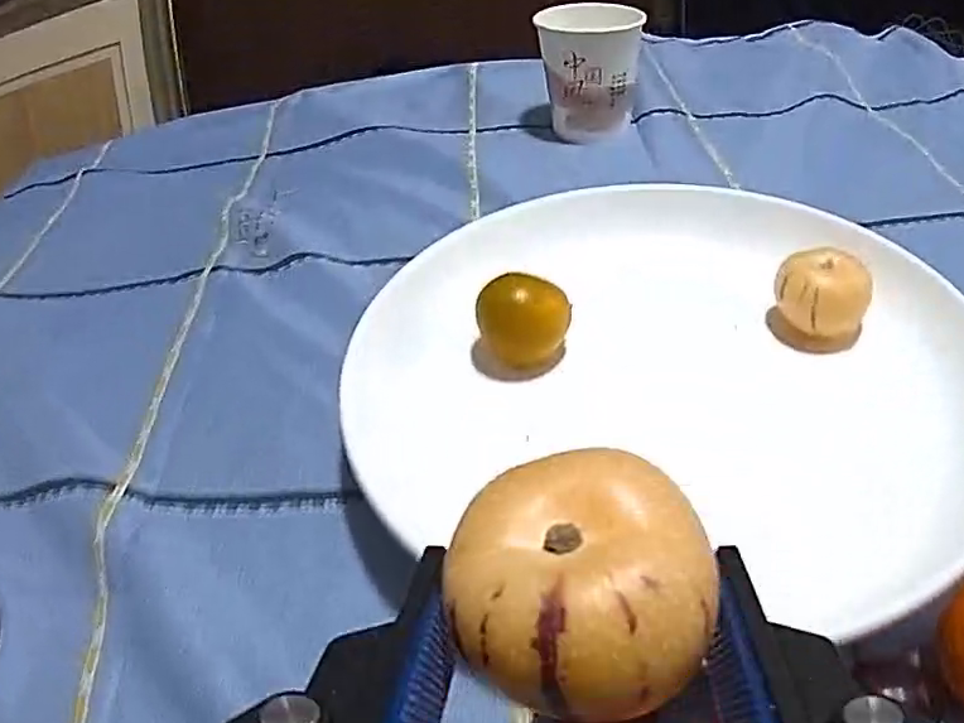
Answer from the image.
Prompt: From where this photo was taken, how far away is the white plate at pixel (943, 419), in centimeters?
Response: 28.3 cm from the camera.

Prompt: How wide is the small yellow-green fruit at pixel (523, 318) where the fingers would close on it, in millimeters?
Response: 37 mm wide.

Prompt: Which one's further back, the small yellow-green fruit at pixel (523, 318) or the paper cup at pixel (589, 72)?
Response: It would be the paper cup.

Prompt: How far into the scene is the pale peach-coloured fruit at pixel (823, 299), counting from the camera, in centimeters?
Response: I'd estimate 31.3 cm.

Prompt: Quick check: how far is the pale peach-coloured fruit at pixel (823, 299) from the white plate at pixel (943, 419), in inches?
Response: Around 2.8 in, point to point.

